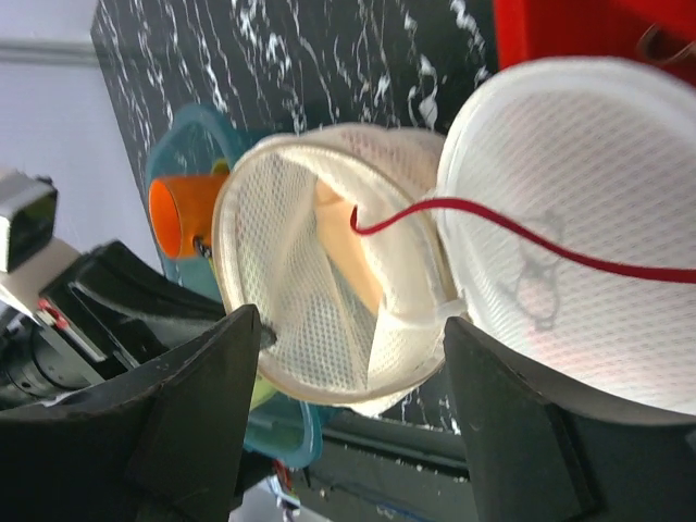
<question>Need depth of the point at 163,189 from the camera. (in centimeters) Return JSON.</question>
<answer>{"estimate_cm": 45.3}</answer>
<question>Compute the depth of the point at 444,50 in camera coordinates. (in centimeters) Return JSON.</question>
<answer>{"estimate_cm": 28.2}</answer>
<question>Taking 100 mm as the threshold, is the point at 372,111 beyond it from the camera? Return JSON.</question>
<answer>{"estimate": true}</answer>
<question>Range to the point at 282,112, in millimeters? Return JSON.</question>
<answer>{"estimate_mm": 426}</answer>
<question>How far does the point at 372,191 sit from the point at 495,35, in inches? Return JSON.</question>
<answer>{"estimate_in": 5.0}</answer>
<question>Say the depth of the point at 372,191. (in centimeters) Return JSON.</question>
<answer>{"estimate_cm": 22.7}</answer>
